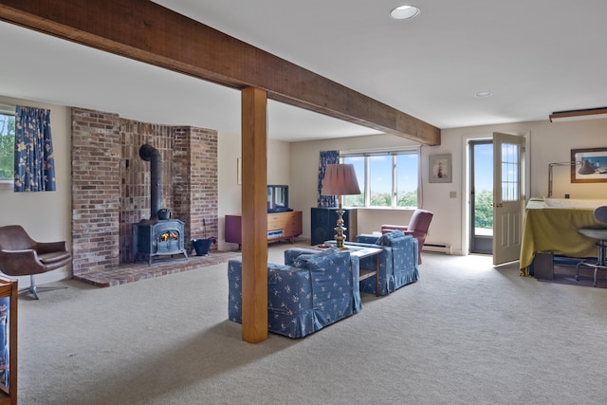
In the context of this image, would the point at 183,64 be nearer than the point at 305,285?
Yes

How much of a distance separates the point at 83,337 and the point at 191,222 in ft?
11.9

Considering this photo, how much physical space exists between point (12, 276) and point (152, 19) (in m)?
3.62

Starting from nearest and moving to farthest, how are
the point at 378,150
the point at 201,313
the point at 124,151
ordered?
the point at 201,313 < the point at 124,151 < the point at 378,150

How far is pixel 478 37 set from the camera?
2.84m

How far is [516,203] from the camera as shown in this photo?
246 inches

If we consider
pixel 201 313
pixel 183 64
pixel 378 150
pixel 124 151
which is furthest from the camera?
pixel 378 150

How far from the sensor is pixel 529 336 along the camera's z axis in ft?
10.4

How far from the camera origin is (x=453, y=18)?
99.4 inches

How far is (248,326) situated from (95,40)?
220 centimetres

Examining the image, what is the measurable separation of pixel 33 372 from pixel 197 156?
468cm

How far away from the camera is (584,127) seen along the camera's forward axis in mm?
5891

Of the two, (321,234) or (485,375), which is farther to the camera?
(321,234)

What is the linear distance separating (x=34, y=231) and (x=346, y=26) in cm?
451

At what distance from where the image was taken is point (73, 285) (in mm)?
4777

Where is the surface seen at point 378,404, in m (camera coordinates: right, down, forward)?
(0.42, 1.13, 2.19)

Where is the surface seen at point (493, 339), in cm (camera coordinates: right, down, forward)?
(151, 108, 310)

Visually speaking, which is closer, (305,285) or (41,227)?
(305,285)

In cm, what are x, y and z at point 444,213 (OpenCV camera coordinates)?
(255, 21, 708)

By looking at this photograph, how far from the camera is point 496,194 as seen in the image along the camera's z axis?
584cm

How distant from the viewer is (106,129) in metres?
5.41

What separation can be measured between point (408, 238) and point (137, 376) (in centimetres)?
333

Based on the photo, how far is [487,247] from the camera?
7055 mm
